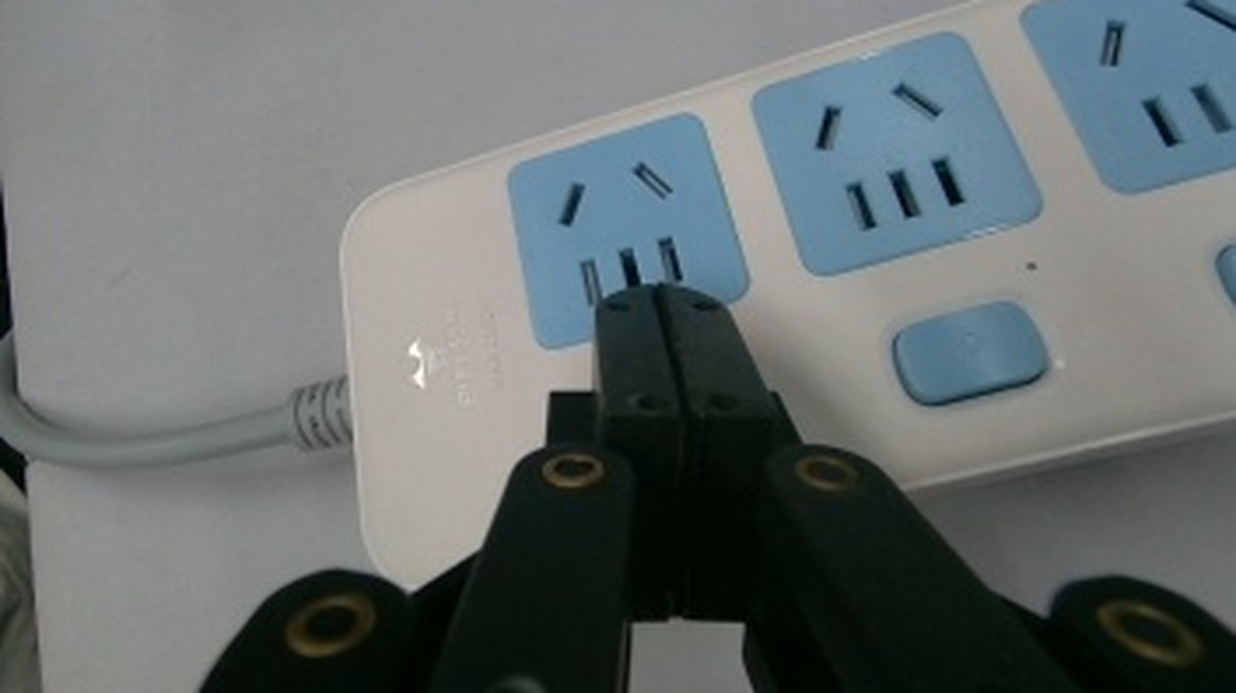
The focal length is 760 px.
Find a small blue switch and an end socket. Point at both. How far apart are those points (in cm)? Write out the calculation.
Small blue switch: pixel (971, 348), depth: about 10.2 cm
End socket: pixel (632, 222), depth: about 12.2 cm
Offset in the image plane: about 4.8 cm
Depth offset = 12.2 - 10.2 = 2.0 cm
Total distance = sqrt(offset in the image plane^2 + depth offset^2) = sqrt(4.8^2 + 2.0^2) = 5.2 cm
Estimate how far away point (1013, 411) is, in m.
0.100
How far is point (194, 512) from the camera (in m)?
0.159
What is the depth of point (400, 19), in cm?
19.1
